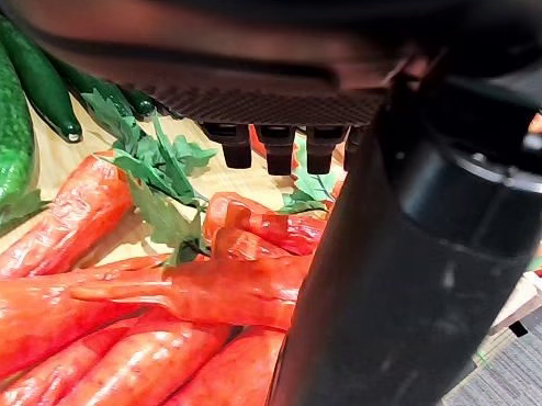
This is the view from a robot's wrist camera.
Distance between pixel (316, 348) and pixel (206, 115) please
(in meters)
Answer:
It's about 0.061 m.
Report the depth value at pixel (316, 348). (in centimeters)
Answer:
Looks like 7.1 cm.
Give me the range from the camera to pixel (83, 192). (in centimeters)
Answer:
Looks like 21.4 cm.
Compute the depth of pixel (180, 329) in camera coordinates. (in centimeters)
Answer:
The camera is 16.3 cm from pixel (180, 329).
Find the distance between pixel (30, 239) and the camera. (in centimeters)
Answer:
18.4 cm from the camera.
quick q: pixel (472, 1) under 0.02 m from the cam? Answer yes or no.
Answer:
no
